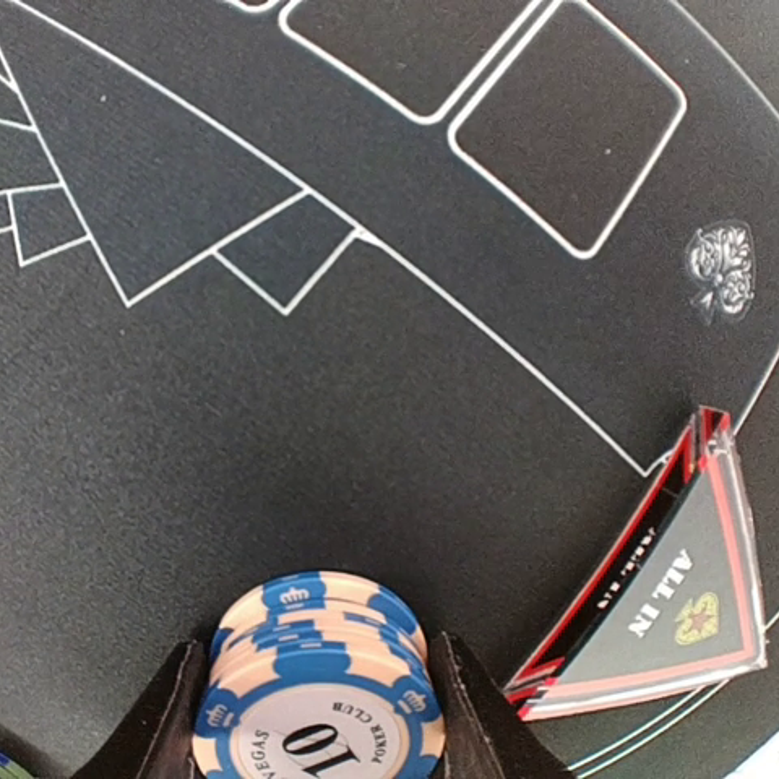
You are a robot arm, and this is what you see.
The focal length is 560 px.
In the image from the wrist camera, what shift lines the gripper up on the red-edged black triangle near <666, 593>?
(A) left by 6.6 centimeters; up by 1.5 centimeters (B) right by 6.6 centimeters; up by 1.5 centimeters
B
